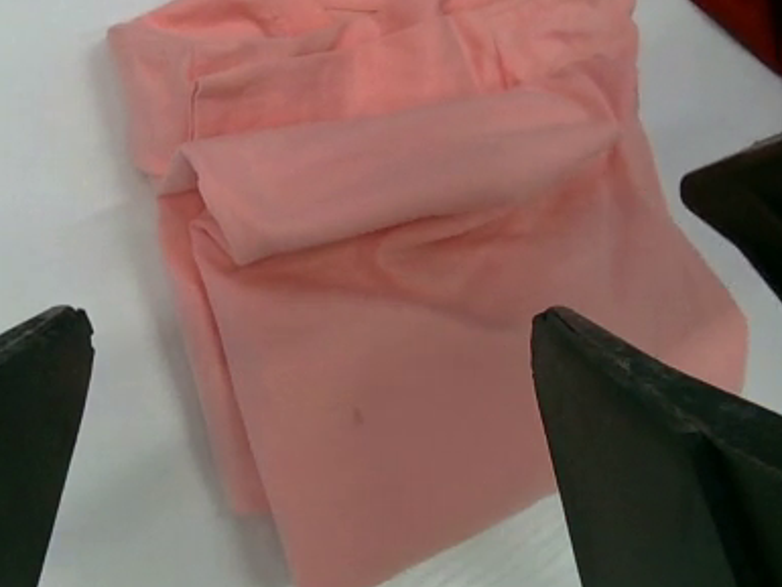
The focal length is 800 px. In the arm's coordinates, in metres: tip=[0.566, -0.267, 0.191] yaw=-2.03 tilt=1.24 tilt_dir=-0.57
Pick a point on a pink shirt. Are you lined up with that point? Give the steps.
Pink shirt: at (399, 157)
Where the gripper would land, going straight down: (192, 419)
Error right in the picture ≈ 0.066 m
Error up in the picture ≈ 0.094 m
Picture right, in the arm's axes = (cos(yaw), sin(yaw)) = (cos(-2.03), sin(-2.03)) = (-0.443, -0.896)
Picture up, in the arm's axes = (-sin(yaw), cos(yaw)) = (0.896, -0.443)
Move = error right × picture right + error up × picture up = 0.066 × (-0.443, -0.896) + 0.094 × (0.896, -0.443) = (0.055, -0.101) m
Target = tip + move = (0.566, -0.267) + (0.055, -0.101) = (0.621, -0.368) m
Length of the move = √(0.055² + (-0.101)²) = 0.115 m
Lined up (within 0.02 m)? 0.115 ≥ 0.02, so no
